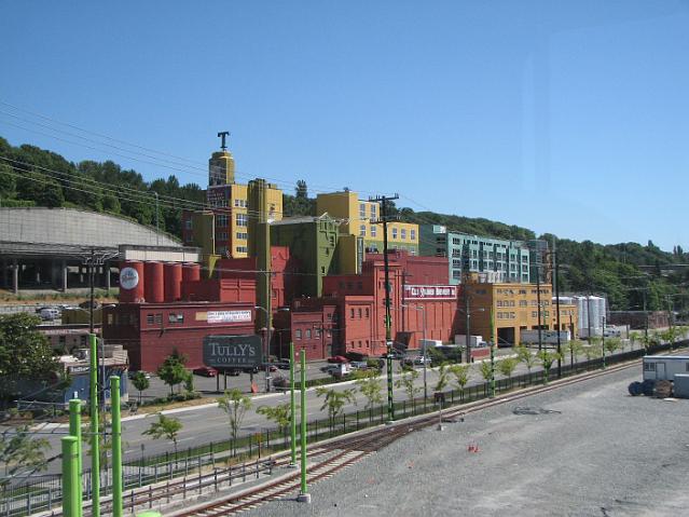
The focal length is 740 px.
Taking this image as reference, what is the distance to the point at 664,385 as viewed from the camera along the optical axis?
59.9 meters

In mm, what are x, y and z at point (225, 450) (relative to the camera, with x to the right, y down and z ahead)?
(-5847, 9467, 36721)

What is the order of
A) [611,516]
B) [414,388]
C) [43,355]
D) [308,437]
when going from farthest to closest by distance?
[414,388]
[43,355]
[308,437]
[611,516]

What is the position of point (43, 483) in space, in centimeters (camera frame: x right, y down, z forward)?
(-1114, 831, 2758)

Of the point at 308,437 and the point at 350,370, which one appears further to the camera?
the point at 350,370

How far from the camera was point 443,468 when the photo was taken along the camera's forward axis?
33.4 meters

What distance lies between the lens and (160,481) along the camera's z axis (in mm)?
28879

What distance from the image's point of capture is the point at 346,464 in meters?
34.4

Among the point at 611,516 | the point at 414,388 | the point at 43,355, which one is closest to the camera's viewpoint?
the point at 611,516

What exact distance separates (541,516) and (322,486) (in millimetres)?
8941

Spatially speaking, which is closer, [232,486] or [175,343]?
[232,486]

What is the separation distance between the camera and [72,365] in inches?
2179

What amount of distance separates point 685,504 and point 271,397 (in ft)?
120

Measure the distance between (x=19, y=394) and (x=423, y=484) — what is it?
3319cm

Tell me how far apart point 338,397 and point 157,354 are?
3118 cm

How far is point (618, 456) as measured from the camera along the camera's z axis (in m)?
36.4

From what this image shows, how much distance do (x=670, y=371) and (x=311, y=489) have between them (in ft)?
142

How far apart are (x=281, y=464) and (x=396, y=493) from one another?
268 inches

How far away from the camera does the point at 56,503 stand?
25131 mm

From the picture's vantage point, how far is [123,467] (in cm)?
3080

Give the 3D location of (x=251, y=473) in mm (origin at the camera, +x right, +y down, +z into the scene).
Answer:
(-3882, 8989, 31189)

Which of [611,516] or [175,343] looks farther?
[175,343]

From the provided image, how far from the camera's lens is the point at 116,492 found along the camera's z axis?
38.9 ft
